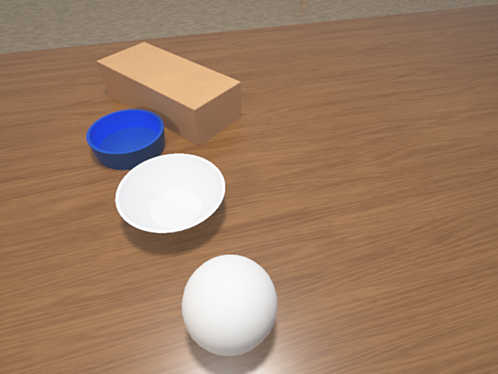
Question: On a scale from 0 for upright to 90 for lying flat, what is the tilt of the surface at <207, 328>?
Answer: approximately 33°

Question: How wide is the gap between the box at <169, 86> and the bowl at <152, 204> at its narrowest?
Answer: approximately 5.3 centimetres

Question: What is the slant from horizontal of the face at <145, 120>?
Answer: approximately 83°

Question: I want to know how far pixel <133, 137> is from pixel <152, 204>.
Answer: approximately 12.1 centimetres

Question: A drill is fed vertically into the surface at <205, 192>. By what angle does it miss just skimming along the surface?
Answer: approximately 42°

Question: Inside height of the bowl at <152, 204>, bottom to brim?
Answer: approximately 2.7 centimetres

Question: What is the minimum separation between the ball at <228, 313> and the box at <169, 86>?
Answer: approximately 18.6 centimetres

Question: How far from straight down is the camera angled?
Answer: approximately 44°

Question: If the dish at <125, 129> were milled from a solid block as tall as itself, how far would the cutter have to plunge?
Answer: approximately 2.3 centimetres

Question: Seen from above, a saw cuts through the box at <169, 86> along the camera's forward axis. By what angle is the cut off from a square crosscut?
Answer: approximately 39°

